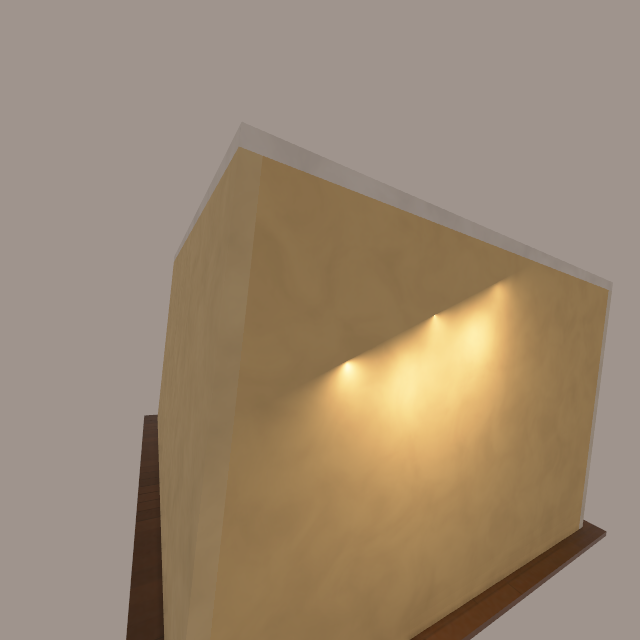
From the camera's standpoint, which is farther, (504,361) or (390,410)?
(504,361)

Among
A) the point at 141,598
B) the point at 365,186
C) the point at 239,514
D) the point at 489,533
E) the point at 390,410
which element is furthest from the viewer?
the point at 489,533

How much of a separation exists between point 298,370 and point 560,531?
3639mm

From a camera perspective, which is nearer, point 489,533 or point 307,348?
point 307,348

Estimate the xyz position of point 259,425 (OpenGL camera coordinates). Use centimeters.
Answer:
(-27.0, -47.1, -129.5)

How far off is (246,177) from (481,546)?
3.03 metres

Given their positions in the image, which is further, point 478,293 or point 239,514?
point 478,293

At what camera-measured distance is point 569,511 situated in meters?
3.09

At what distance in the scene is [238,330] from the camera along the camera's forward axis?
48.05 inches

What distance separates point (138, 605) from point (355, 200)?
291.0cm

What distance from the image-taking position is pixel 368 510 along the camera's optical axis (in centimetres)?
165.6

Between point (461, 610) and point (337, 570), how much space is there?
1377 millimetres

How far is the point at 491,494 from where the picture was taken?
2.30 meters

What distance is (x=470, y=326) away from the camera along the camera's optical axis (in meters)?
2.01

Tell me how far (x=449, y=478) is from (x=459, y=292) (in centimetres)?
128.4

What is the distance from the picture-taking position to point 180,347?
2551 mm

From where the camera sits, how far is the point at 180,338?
2.63 metres

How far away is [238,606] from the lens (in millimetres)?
1303

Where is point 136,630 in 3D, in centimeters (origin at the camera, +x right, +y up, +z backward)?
(-113.3, -191.8, -179.3)

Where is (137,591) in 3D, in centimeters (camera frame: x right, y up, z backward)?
(-127.6, -189.9, -203.0)

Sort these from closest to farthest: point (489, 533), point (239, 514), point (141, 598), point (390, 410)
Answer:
point (239, 514)
point (390, 410)
point (141, 598)
point (489, 533)

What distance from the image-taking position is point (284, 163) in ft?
4.17

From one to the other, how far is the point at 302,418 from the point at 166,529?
1750mm
